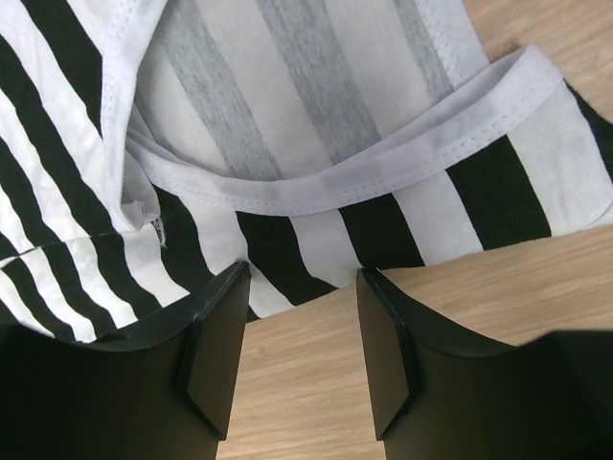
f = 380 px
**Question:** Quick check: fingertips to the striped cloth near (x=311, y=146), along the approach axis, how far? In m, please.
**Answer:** Approximately 0.022 m

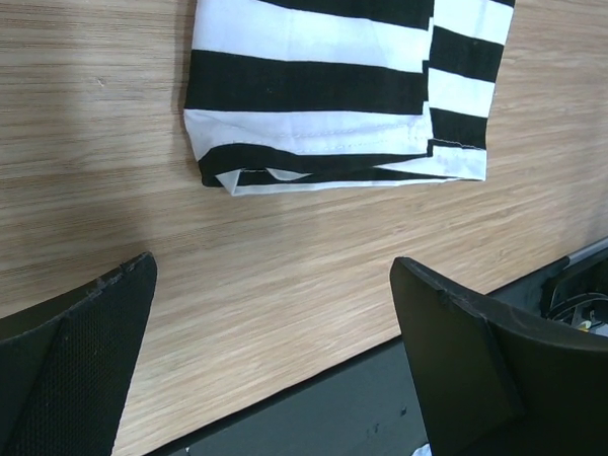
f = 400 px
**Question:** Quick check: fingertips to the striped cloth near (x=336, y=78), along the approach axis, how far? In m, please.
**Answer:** Approximately 0.065 m

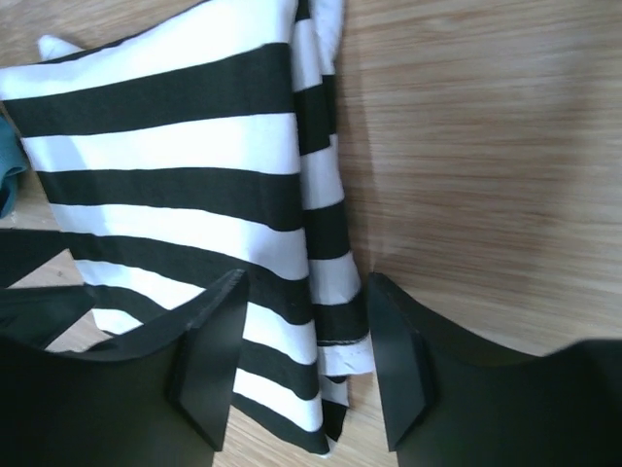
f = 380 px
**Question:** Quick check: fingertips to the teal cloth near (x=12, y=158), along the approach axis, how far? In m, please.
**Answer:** Approximately 0.142 m

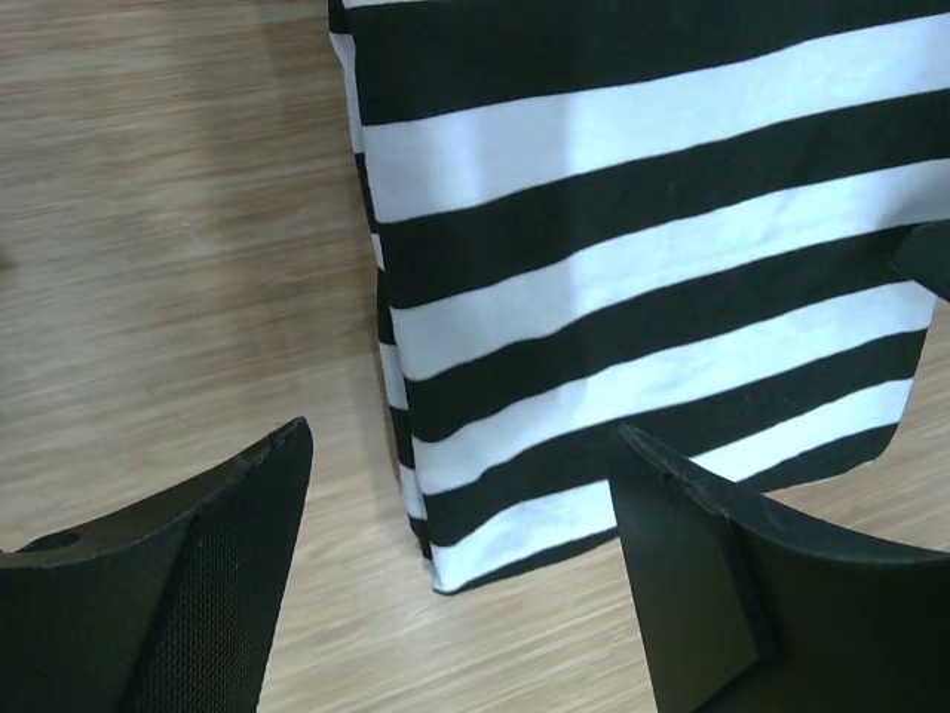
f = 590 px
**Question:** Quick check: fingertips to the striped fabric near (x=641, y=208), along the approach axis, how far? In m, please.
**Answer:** Approximately 0.043 m

